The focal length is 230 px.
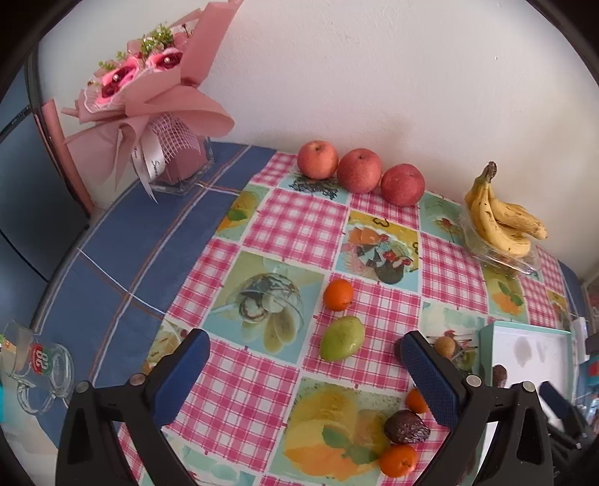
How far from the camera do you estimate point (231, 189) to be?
1.186ft

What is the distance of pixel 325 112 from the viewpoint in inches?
13.93

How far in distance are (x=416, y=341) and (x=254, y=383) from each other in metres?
0.174

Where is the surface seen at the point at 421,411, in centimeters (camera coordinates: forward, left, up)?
(17.3, -11.8, -14.8)

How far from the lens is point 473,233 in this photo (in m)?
0.276

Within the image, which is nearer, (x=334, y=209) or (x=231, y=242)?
(x=231, y=242)

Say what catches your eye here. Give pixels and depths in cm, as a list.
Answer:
- dark avocado [406, 427]: 15.9 cm
- green mango [341, 338]: 20.6 cm
- counter [284, 220]: 31.9 cm
- orange [338, 294]: 23.4 cm

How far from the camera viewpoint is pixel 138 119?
158mm

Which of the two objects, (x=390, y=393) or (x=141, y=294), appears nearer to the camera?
(x=390, y=393)

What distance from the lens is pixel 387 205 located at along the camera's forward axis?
364mm

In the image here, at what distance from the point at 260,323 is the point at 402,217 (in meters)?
0.275

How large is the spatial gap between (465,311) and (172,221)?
1.489 ft

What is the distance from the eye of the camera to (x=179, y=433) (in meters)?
0.164

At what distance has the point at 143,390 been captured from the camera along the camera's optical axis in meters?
0.058

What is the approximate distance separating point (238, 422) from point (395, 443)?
0.158m

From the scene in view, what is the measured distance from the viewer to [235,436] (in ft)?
0.566

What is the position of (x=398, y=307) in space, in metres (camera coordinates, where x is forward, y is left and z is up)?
(0.259, -0.116, -0.054)

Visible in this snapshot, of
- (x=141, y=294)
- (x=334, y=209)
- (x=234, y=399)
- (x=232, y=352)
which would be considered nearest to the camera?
(x=234, y=399)
